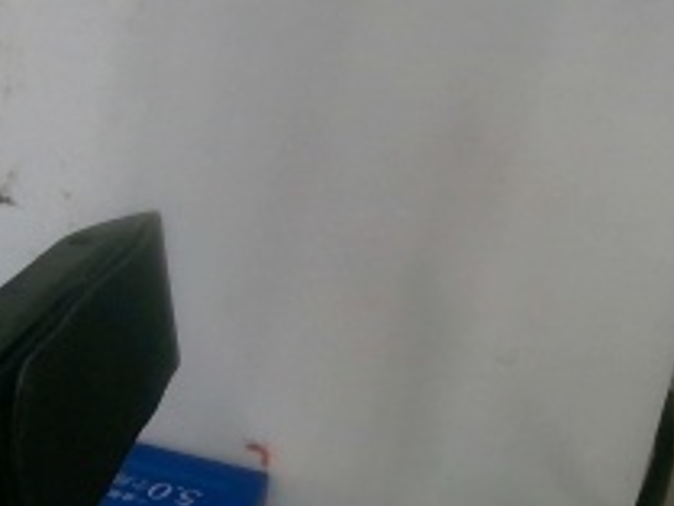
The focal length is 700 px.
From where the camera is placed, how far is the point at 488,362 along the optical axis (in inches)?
10.13

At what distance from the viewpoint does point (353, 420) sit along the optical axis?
269 mm

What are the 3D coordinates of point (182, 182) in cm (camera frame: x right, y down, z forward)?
(-5.6, -2.6, 26.2)

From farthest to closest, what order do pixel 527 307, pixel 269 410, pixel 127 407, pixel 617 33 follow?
pixel 269 410 > pixel 527 307 > pixel 617 33 > pixel 127 407

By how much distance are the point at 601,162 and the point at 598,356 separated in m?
0.071

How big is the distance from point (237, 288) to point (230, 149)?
51mm

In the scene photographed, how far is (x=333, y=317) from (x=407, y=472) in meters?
0.067

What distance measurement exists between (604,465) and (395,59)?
0.555ft

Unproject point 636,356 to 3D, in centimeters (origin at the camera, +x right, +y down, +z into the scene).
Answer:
(11.0, 3.8, 24.9)

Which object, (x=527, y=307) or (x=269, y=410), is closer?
(x=527, y=307)

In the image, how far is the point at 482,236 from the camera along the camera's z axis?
24.9 cm

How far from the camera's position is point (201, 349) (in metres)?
0.273

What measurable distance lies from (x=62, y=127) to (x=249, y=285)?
8.9 cm

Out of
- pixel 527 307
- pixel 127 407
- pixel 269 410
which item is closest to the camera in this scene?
pixel 127 407

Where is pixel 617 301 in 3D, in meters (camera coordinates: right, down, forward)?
(0.102, 0.018, 0.246)

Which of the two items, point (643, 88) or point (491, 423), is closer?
point (643, 88)

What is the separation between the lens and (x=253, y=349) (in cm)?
27.0

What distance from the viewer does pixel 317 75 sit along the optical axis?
0.810ft

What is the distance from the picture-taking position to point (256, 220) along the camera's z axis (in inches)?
10.25

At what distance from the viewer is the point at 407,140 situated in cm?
24.7

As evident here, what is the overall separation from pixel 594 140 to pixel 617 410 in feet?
0.330

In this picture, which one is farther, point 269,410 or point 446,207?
point 269,410

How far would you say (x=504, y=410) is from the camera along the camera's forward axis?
10.23 inches
